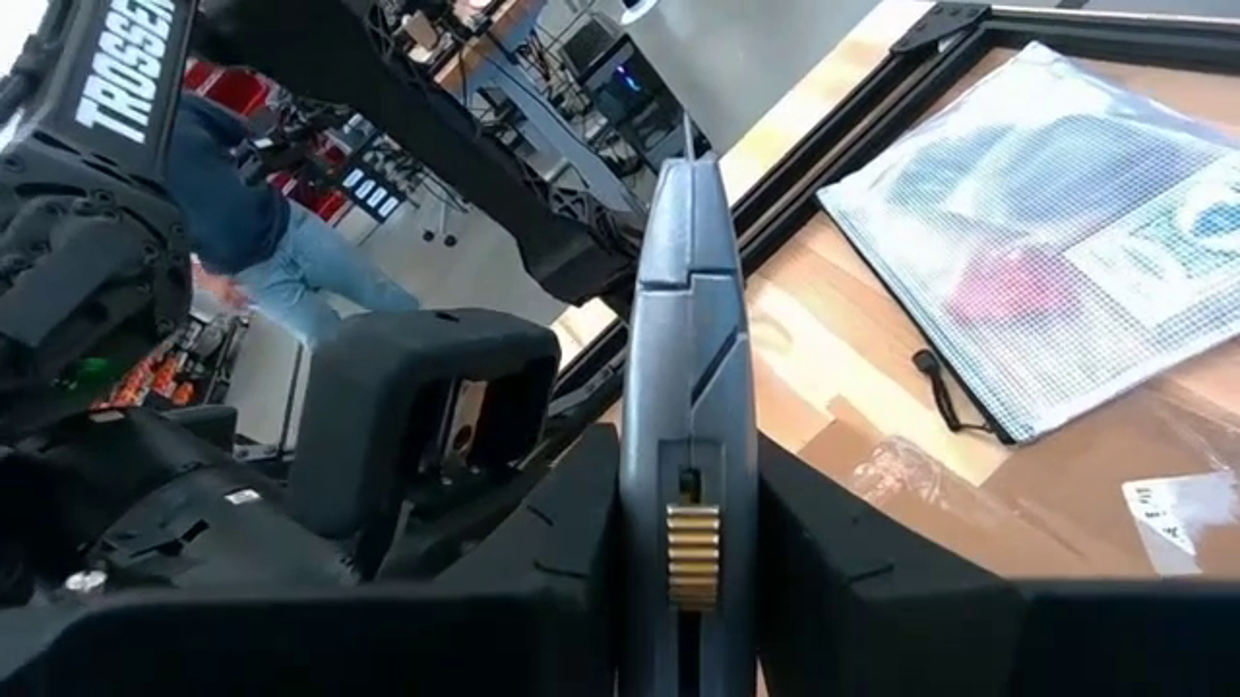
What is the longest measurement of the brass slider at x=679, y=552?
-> 1.2 cm
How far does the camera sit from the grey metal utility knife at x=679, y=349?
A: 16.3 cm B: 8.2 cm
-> B
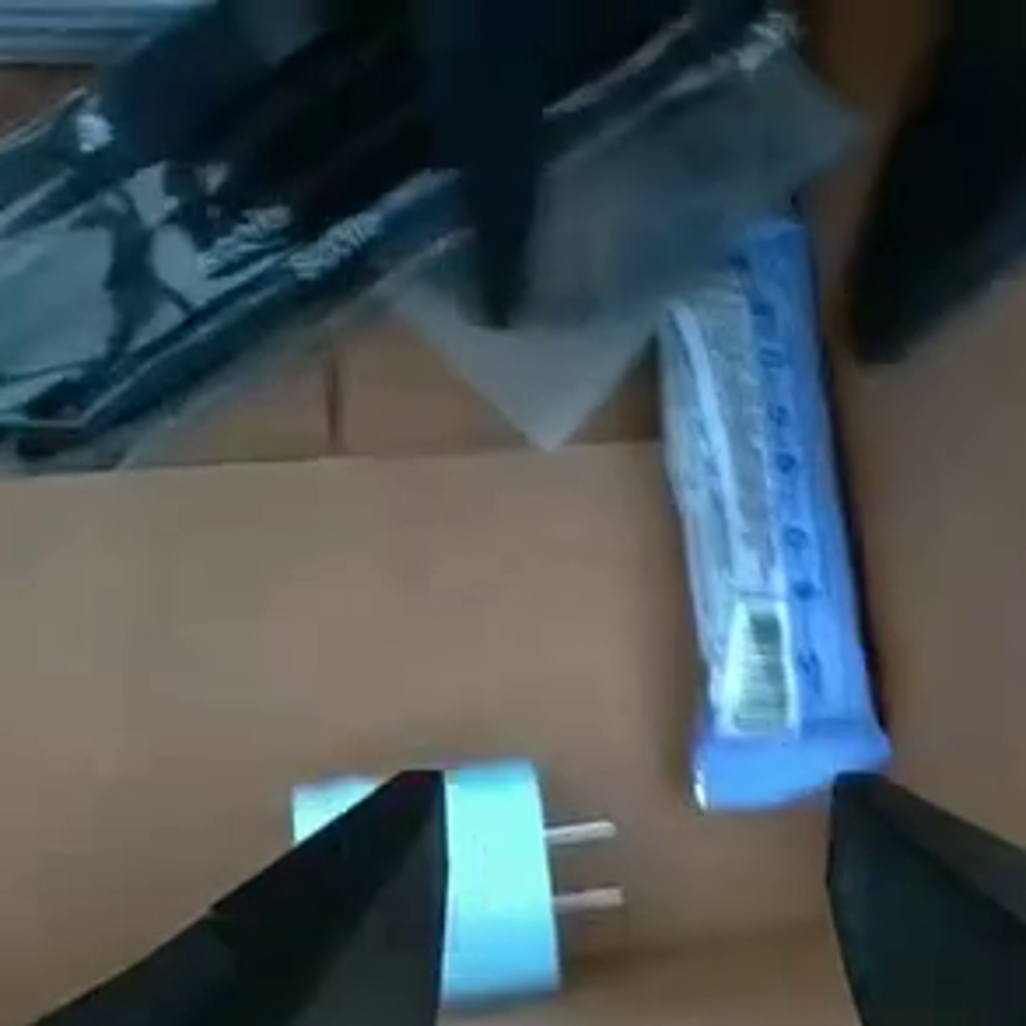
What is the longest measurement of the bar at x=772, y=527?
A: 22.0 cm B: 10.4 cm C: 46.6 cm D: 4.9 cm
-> B
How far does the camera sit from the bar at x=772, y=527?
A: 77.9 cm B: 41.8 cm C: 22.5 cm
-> C
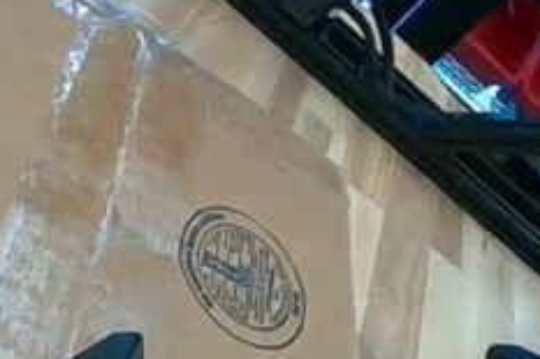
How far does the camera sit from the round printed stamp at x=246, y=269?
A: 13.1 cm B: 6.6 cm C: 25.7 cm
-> C
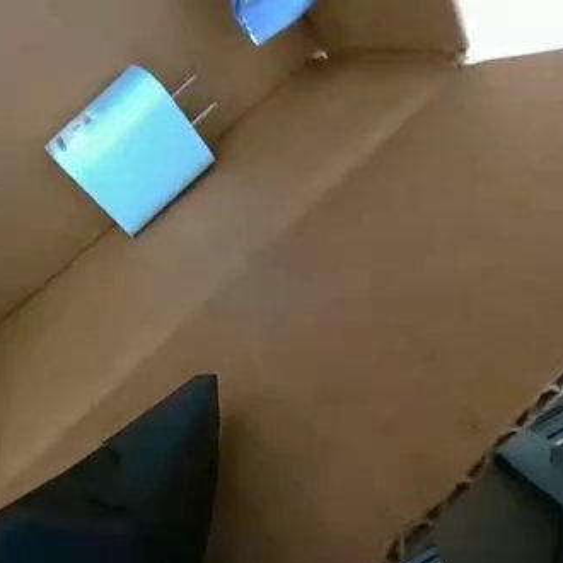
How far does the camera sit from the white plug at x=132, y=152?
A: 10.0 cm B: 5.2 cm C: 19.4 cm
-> C
